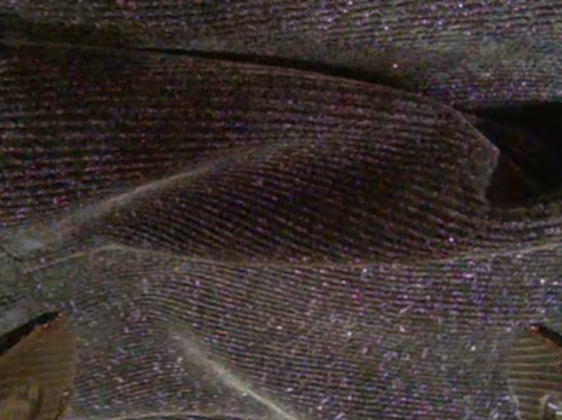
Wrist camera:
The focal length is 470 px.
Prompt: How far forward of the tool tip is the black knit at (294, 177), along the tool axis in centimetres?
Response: The black knit at (294, 177): 3.1 cm.

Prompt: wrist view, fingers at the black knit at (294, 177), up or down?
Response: Needs to go up.

